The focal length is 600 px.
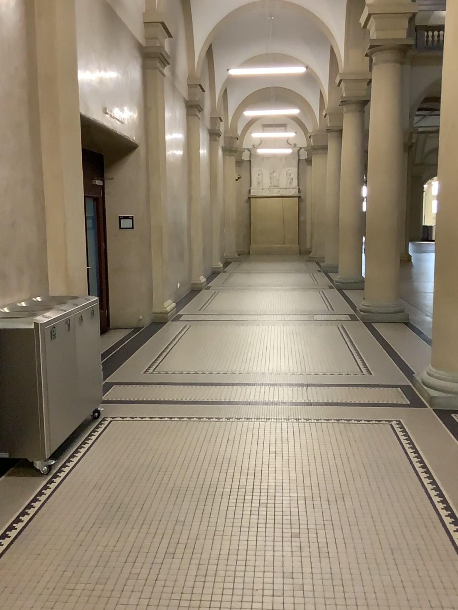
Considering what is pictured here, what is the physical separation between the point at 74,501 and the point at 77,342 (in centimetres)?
139

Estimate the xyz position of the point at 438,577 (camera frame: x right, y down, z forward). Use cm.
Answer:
(94, 122, 269)

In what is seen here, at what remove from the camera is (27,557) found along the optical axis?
9.57 feet

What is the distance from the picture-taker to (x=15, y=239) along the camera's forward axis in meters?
4.60

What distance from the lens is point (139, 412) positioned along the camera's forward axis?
5.00m

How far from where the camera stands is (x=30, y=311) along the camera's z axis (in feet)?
14.0

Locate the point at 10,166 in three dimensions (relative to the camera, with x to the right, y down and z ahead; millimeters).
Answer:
(-1642, -1043, 4463)

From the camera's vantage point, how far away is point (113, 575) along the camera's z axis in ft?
9.08

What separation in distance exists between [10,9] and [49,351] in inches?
101

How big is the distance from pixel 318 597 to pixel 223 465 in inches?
55.8

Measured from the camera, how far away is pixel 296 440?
170 inches

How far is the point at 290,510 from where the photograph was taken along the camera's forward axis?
3313 mm

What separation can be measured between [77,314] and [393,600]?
9.59ft

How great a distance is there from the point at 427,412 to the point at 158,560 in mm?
2757

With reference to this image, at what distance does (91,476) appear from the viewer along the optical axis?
12.4 feet

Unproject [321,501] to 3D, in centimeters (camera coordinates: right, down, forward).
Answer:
(52, 112, 340)

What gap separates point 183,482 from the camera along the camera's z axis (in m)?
3.69
